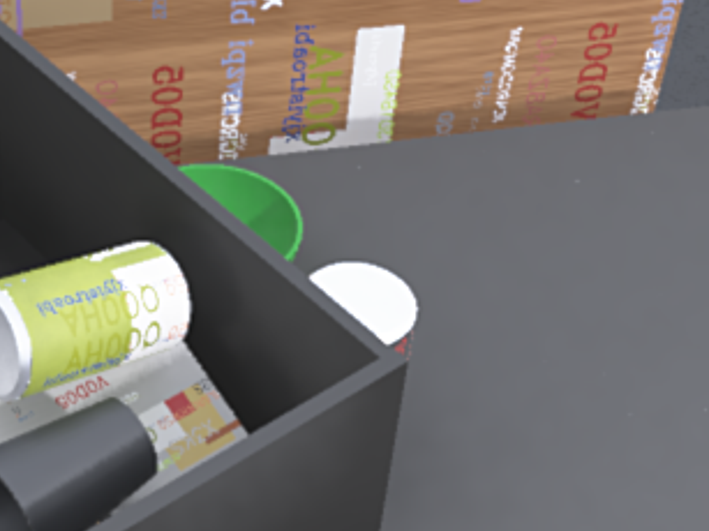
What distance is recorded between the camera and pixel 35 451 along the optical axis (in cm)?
91.8

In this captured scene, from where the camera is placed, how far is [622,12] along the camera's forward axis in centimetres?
153.6

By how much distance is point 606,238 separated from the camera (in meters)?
1.312

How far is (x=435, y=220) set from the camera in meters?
1.309

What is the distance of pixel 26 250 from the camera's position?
48.73 inches

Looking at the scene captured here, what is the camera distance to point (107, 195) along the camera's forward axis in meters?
1.122
